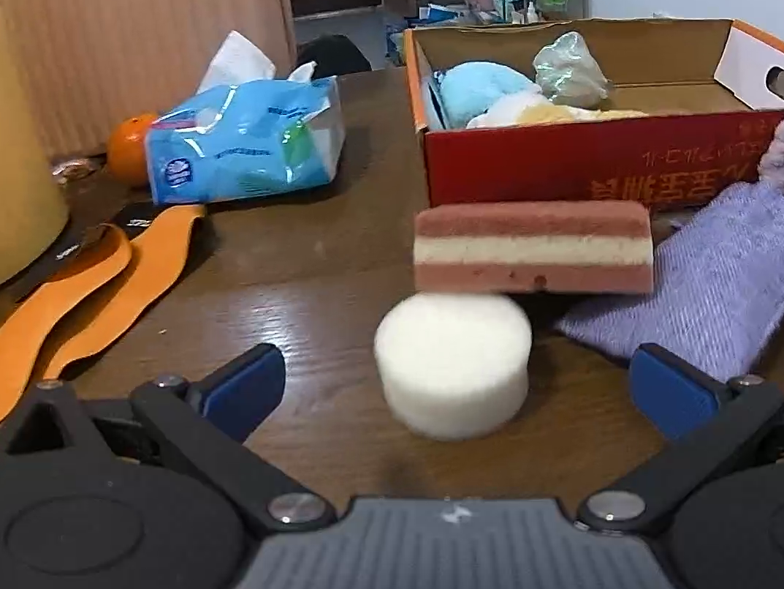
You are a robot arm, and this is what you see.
[request] which direction does the purple cloth at (703,290) need to be dragged to reach the red cardboard box at (579,158), right or left?
[reply] left
[request] To end up at the purple cloth at (703,290), should the pale green bag at (568,70) be nudged left or right?
[reply] right
[request] Locate the purple cloth at (703,290) first; is the white round sponge at (455,366) on its left or right side in the image?
[reply] left
[request] Would the pink-and-cream layered sponge at (532,249) turn out narrow enough for fingers spreading to 8 centimeters? Write 1 for yes and 0 for no.
[reply] 1
[request] If a person carried the pale green bag at (568,70) to the pink-and-cream layered sponge at (532,249), would they be moving it farther from the camera or closer to the camera?
[reply] closer
[request] In the frame, which way do you look from the blue plush to find the purple cloth at (703,290): down or up?
[reply] down
[request] To place the purple cloth at (703,290) at the pink-and-cream layered sponge at (532,249), which direction across the image would it travel, left or right?
[reply] left
